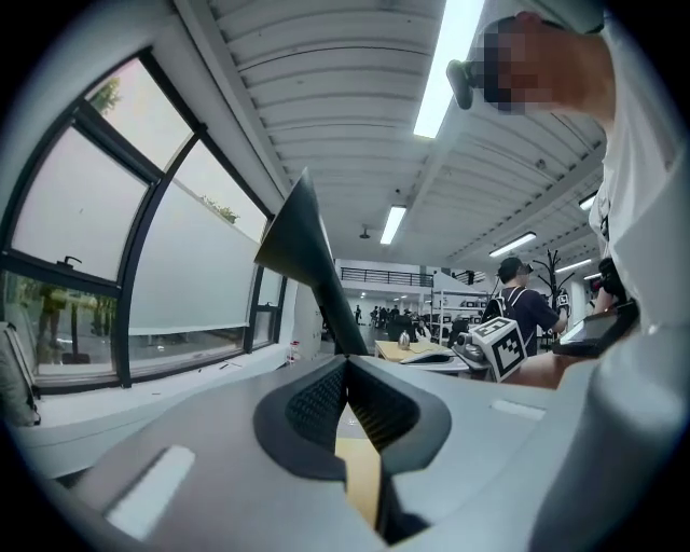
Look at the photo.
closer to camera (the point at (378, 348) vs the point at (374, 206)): point at (378, 348)
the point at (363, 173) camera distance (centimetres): 189
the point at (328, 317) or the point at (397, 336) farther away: point at (397, 336)
